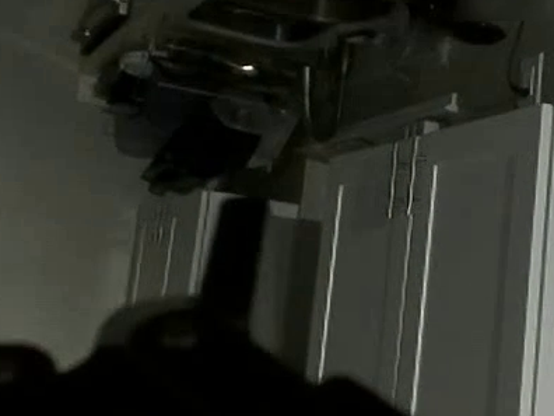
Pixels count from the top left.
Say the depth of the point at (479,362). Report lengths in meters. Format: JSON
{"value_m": 1.89}
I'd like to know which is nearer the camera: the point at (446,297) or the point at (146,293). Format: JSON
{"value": "point at (446,297)"}
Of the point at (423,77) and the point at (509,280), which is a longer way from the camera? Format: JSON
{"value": "point at (423,77)"}
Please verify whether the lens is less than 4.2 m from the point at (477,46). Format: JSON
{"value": true}
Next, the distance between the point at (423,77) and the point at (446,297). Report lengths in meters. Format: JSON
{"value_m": 0.93}
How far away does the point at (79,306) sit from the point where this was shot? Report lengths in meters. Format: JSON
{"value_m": 3.61}
